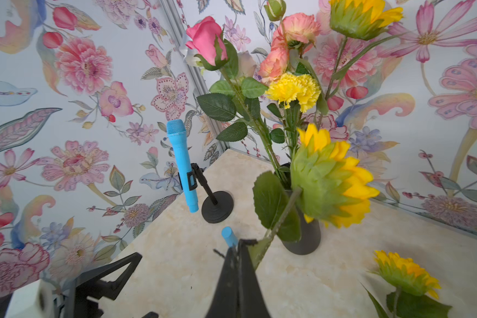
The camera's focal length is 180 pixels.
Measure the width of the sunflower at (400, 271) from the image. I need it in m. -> I'd put it at 0.05 m.
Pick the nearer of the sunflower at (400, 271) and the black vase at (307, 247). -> Closer: the sunflower
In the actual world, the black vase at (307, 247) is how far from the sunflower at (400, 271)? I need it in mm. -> That's roughly 156 mm.
